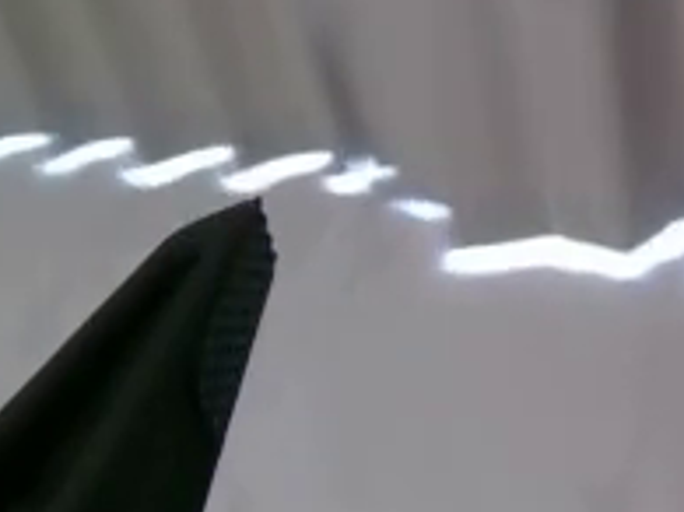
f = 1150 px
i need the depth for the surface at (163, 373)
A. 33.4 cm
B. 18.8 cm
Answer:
B
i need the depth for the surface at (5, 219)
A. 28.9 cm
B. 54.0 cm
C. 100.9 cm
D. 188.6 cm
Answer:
D
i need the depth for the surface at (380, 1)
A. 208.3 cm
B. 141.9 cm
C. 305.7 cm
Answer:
B
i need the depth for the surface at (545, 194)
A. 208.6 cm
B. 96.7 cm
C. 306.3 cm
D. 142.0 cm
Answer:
D
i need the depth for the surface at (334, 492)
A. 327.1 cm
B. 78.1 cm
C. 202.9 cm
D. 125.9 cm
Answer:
D
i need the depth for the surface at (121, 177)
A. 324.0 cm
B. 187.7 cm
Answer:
B
